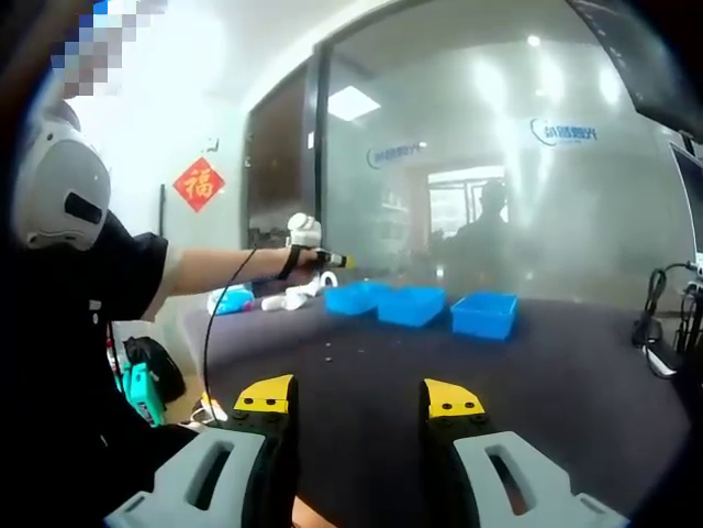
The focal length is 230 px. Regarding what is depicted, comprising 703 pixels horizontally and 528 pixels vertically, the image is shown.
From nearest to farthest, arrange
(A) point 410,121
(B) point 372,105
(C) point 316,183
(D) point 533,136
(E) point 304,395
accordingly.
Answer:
(E) point 304,395, (D) point 533,136, (A) point 410,121, (B) point 372,105, (C) point 316,183

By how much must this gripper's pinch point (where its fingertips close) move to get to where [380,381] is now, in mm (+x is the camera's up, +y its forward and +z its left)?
(-86, 147, -10)

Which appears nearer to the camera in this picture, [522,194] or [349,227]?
[522,194]

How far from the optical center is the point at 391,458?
0.148 metres

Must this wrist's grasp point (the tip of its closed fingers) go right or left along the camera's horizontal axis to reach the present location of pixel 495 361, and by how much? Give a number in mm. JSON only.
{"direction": "right", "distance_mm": 179}

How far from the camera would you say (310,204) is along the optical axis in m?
1.093

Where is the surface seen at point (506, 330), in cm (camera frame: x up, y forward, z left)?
(-10.6, 34.7, -25.3)

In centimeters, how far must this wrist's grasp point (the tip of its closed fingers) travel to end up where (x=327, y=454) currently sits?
11.5

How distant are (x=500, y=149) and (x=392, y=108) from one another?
458 mm

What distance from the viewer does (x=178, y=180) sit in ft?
4.093

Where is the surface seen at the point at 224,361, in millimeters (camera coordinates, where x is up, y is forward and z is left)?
(-150, 314, 231)

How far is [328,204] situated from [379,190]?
0.298 m

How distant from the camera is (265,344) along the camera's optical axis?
393mm

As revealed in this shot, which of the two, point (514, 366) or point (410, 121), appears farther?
point (410, 121)

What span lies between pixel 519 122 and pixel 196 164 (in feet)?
6.606

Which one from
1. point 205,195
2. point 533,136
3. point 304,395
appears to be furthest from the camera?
point 205,195

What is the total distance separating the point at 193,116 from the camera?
1.208 m

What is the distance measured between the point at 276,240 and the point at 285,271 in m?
1.169

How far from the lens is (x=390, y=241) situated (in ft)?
2.861

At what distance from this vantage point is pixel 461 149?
2.071 feet

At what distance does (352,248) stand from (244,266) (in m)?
0.644

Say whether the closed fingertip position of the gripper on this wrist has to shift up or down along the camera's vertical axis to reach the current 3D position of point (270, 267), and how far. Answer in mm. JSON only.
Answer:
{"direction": "up", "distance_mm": 61}

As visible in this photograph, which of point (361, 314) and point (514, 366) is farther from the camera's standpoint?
point (361, 314)

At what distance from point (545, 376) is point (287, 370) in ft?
1.170

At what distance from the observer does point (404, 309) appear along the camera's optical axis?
476 mm

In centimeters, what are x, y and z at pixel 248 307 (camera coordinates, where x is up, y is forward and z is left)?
(-10.7, 61.6, 33.7)

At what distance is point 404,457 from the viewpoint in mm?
147
